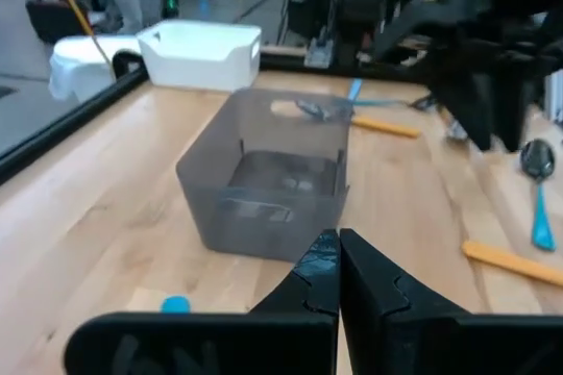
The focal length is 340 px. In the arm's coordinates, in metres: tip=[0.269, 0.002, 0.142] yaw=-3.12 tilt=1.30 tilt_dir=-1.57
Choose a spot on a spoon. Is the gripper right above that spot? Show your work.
Spoon: at (537, 157)
Where the gripper would land: below the picture
Error right in the picture: about 0.299 m
Error up in the picture: about 0.298 m
Picture right, in the arm's axes = (cos(yaw), sin(yaw)) = (cos(-3.12), sin(-3.12)) = (-1.000, -0.022)
Picture up, in the arm's axes = (-sin(yaw), cos(yaw)) = (0.022, -1.000)
Move = error right * picture right + error up * picture up = 0.299 * (-1.000, -0.022) + 0.298 * (0.022, -1.000) = (-0.292, -0.305) m
New position = tip + move = (0.269, 0.002) + (-0.292, -0.305) = (-0.023, -0.303) m
Length of the move = sqrt((-0.292)^2 + (-0.305)^2) = 0.422 m
Lined up (within 0.02 m)? 0.422 >= 0.02, so no
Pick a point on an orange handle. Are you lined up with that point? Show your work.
Orange handle: at (480, 251)
Where the gripper would land: below the picture
Error right in the picture: about 0.164 m
Error up in the picture: about 0.145 m
Picture right, in the arm's axes = (cos(yaw), sin(yaw)) = (cos(-3.12), sin(-3.12)) = (-1.000, -0.022)
Picture up, in the arm's axes = (-sin(yaw), cos(yaw)) = (0.022, -1.000)
Move = error right * picture right + error up * picture up = 0.164 * (-1.000, -0.022) + 0.145 * (0.022, -1.000) = (-0.161, -0.149) m
New position = tip + move = (0.269, 0.002) + (-0.161, -0.149) = (0.108, -0.147) m
Length of the move = sqrt((-0.161)^2 + (-0.149)^2) = 0.219 m
Lined up (within 0.02 m)? 0.219 >= 0.02, so no
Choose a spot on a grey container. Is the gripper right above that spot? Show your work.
Grey container: at (262, 166)
Where the gripper would land: below the picture
Error right in the picture: about -0.053 m
Error up in the picture: about 0.282 m
Picture right, in the arm's axes = (cos(yaw), sin(yaw)) = (cos(-3.12), sin(-3.12)) = (-1.000, -0.022)
Picture up, in the arm's axes = (-sin(yaw), cos(yaw)) = (0.022, -1.000)
Move = error right * picture right + error up * picture up = -0.053 * (-1.000, -0.022) + 0.282 * (0.022, -1.000) = (0.059, -0.281) m
New position = tip + move = (0.269, 0.002) + (0.059, -0.281) = (0.328, -0.279) m
Length of the move = sqrt(0.059^2 + (-0.281)^2) = 0.287 m
Lined up (within 0.02 m)? 0.287 >= 0.02, so no
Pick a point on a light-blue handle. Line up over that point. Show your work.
Light-blue handle: at (542, 233)
Where the gripper would land: below the picture
Error right in the picture: about 0.242 m
Error up in the picture: about 0.174 m
Picture right, in the arm's axes = (cos(yaw), sin(yaw)) = (cos(-3.12), sin(-3.12)) = (-1.000, -0.022)
Picture up, in the arm's axes = (-sin(yaw), cos(yaw)) = (0.022, -1.000)
Move = error right * picture right + error up * picture up = 0.242 * (-1.000, -0.022) + 0.174 * (0.022, -1.000) = (-0.238, -0.179) m
New position = tip + move = (0.269, 0.002) + (-0.238, -0.179) = (0.031, -0.177) m
Length of the move = sqrt((-0.238)^2 + (-0.179)^2) = 0.298 m
Lined up to begin with (within 0.02 m)? 0.298 >= 0.02, so no
